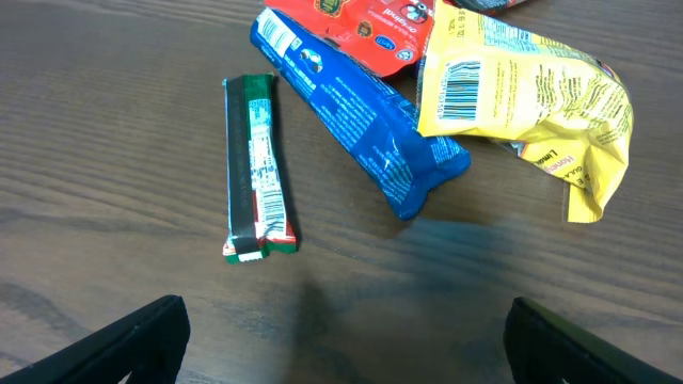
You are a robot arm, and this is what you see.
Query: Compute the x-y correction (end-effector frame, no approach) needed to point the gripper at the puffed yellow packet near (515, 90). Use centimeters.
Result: 9.0cm right, then 4.2cm up.
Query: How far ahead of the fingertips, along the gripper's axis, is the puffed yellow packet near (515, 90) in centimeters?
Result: 11.3cm.
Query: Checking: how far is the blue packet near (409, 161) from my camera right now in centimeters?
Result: 18.5cm.
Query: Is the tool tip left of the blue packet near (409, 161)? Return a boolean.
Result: True
